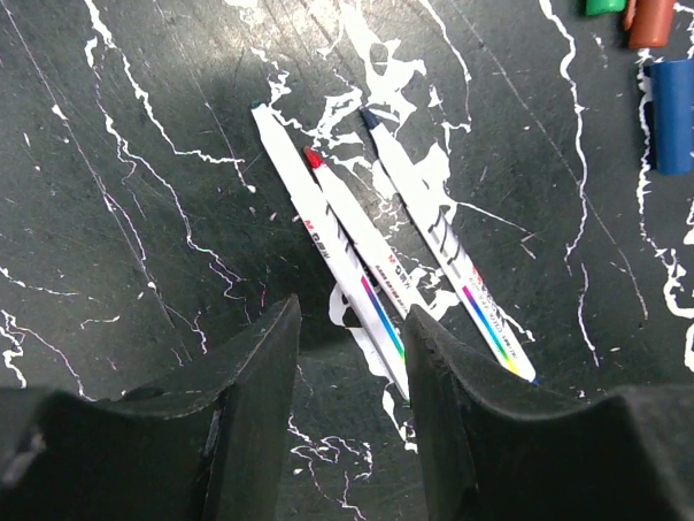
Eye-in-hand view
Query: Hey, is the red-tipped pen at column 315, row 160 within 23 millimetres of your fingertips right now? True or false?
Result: false
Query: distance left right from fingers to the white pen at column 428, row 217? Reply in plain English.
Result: 26 millimetres to the right to line up with the white pen at column 428, row 217.
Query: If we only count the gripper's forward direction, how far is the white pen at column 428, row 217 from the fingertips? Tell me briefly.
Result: Something like 27 millimetres.
